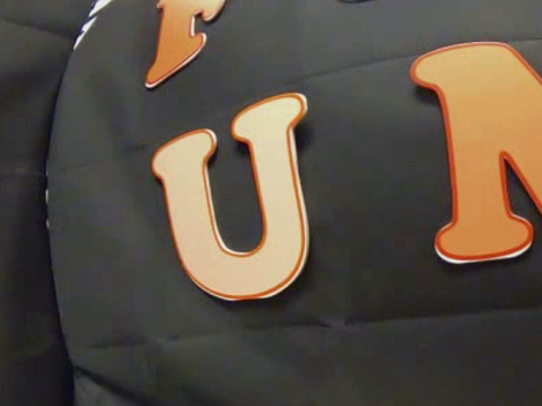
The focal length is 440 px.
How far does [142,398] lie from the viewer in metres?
0.463

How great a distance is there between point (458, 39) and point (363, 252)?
193mm

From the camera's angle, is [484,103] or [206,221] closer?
[484,103]

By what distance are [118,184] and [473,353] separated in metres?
0.407

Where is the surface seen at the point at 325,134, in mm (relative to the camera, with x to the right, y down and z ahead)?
(38, -59, 332)

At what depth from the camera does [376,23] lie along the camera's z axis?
316mm

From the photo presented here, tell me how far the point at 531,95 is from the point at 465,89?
4.5cm

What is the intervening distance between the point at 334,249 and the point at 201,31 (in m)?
0.292

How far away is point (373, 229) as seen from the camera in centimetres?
31.1

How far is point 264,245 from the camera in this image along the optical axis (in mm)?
360

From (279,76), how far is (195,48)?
0.122 metres

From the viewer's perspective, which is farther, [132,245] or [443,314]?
[132,245]

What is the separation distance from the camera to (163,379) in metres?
0.442

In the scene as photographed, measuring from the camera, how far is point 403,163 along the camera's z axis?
11.77 inches

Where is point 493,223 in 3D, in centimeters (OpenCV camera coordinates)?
(14.6, 1.2, 26.0)

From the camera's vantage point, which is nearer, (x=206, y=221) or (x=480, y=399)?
(x=480, y=399)

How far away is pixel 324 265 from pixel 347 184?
7.2 cm

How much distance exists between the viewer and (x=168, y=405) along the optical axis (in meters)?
0.443

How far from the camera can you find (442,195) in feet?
0.927

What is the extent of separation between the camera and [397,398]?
304 millimetres

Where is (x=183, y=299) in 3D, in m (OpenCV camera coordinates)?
(-0.090, 0.098, 0.415)
